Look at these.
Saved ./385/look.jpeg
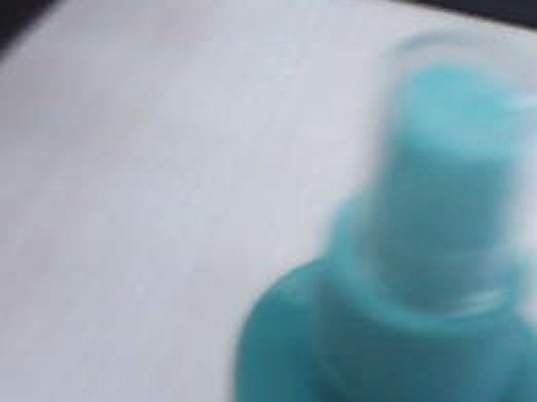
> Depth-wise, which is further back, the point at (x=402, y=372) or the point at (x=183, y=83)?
point at (x=183, y=83)
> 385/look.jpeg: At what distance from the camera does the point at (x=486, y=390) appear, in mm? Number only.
115
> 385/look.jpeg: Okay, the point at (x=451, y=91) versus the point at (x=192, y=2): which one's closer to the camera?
point at (x=451, y=91)
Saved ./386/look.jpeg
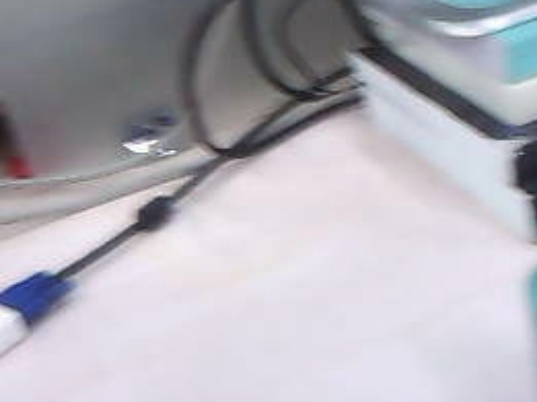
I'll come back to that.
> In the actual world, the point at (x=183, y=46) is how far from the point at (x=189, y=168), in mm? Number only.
85
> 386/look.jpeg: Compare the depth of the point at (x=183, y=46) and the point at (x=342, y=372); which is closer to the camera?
point at (x=342, y=372)
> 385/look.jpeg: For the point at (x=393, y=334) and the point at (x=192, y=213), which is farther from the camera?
point at (x=192, y=213)
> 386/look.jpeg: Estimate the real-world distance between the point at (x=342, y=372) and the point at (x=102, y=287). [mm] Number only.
172
